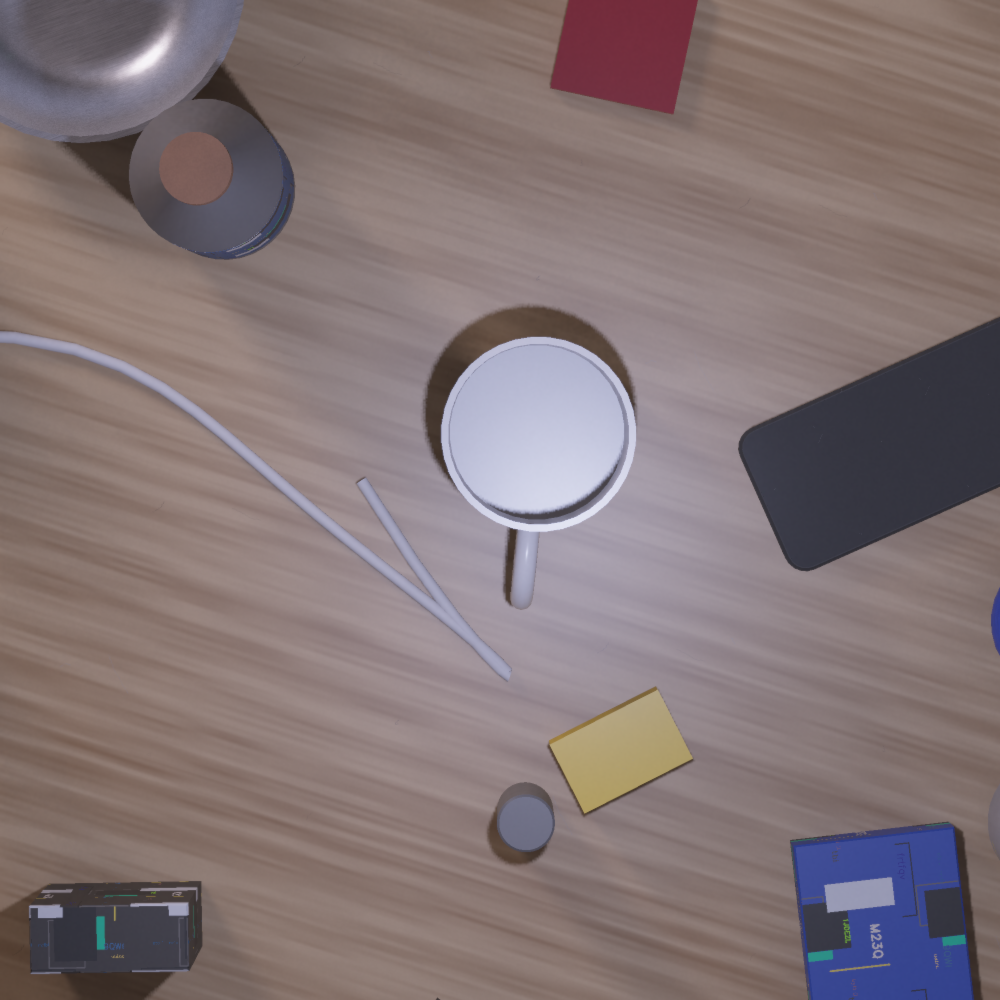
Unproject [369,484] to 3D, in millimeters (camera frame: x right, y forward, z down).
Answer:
(-60, 2017, -7)

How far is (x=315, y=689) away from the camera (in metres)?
2.024

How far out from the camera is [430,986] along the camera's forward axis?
2.028 metres

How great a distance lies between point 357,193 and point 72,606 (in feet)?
0.756

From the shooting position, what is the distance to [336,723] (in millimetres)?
2025

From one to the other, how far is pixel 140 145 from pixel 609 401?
0.884 ft

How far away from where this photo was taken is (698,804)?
6.646 feet

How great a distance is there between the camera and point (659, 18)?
6.594 ft

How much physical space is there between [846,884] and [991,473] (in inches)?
7.84

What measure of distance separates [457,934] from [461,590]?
0.159 metres

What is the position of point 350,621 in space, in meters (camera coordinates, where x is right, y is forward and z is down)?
(-0.069, 2.023, 0.056)

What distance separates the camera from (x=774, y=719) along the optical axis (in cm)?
202.5

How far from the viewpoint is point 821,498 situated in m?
2.014

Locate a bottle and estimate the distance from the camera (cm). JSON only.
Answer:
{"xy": [211, 179], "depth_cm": 182.2}

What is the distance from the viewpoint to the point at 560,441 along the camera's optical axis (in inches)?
79.42
